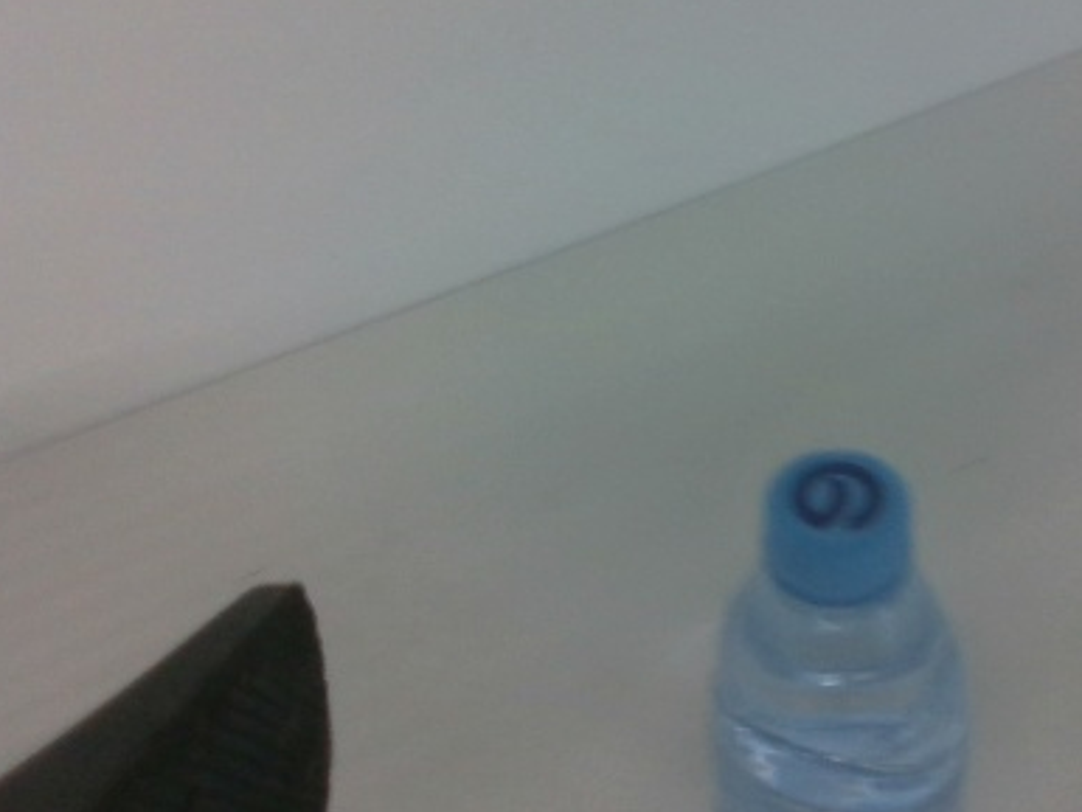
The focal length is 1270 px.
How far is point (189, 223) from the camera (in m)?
0.490
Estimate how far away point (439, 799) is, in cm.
38.7
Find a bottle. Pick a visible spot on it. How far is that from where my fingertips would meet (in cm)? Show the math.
Where the fingertips would meet: pixel (736, 645), depth ≈ 11.9 cm
Bottle: pixel (841, 726), depth ≈ 25.5 cm
Forward = object depth - fingertip depth = 25.5 - 11.9 = 13.6 cm
Right of the fingertips ≈ 2.5 cm
Down from the fingertips ≈ 4.9 cm
Distance = √(forward² + right² + down²) = √(13.6² + 2.5² + 4.9²) = 14.7 cm
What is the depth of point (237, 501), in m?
0.488
